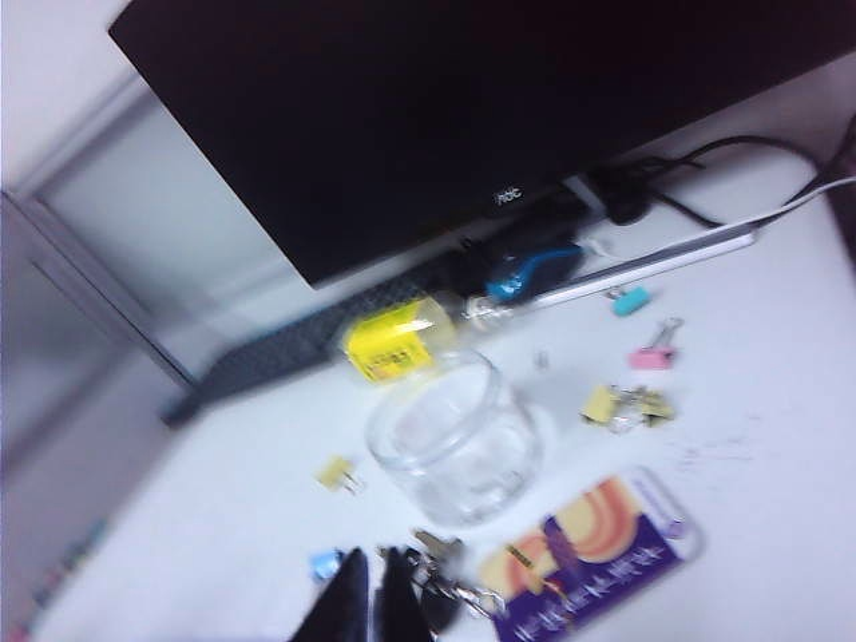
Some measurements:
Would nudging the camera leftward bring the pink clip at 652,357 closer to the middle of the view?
no
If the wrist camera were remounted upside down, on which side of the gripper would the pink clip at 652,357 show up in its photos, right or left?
left
